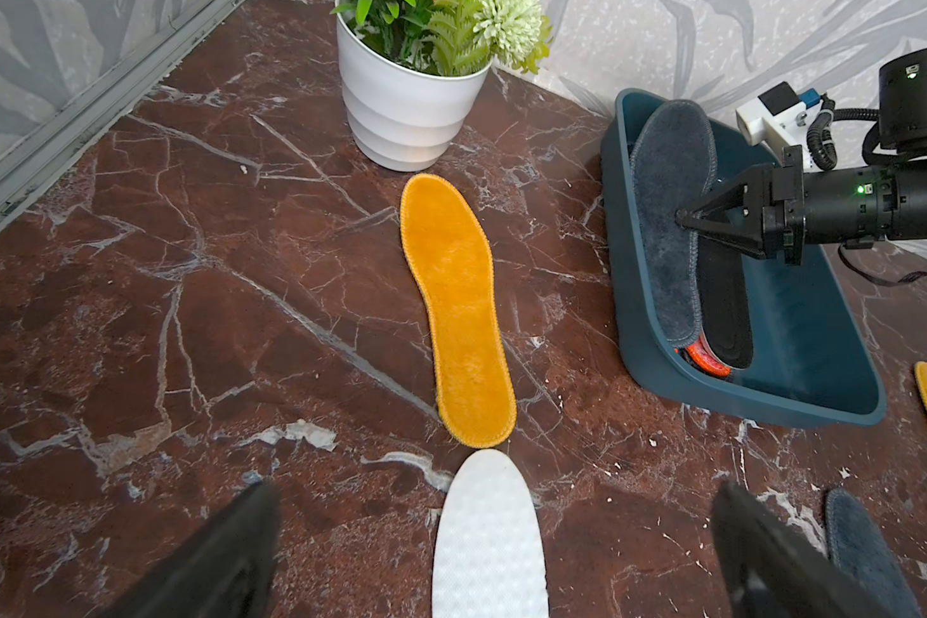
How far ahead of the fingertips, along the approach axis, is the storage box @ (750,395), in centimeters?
For the fingertips to be even with the storage box @ (750,395), the arm must advance 18.2 cm.
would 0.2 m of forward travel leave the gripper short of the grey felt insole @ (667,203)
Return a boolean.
True
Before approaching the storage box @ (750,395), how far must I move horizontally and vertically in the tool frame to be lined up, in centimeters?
The in-plane displacement from the gripper axis to the storage box @ (750,395) amounts to 18.8 cm to the right and 13.8 cm down.
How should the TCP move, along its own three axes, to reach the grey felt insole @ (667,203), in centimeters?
In gripper coordinates, the offset from the fingertips to the grey felt insole @ (667,203) is 17.2 cm to the right, 5.6 cm down and 35.2 cm forward.
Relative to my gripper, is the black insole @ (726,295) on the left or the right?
Horizontally, the black insole @ (726,295) is offset from the gripper to the right.
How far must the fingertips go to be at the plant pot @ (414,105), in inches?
From the end effector fingertips to the plant pot @ (414,105) it is 11.8 in.
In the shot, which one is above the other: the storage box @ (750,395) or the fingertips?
In the shot, the storage box @ (750,395) is above the fingertips.
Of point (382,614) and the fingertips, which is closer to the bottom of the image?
Point (382,614) is closer to the bottom edge than the fingertips.
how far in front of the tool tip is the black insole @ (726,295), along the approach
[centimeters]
The fingertips would draw even with the black insole @ (726,295) after a forward move of 31.1 cm.
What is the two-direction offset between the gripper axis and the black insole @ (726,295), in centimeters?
To line the gripper up with the black insole @ (726,295) in its own frame, it should move 23.0 cm to the right and 13.3 cm down.
